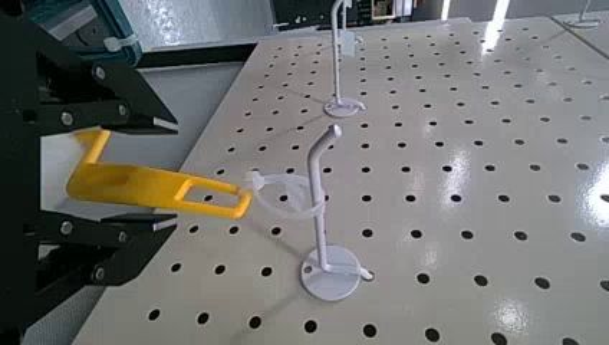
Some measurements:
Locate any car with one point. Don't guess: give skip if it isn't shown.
skip
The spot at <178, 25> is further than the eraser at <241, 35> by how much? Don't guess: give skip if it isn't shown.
skip
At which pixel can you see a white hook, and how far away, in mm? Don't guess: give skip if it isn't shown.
<319, 201>, 126 millimetres
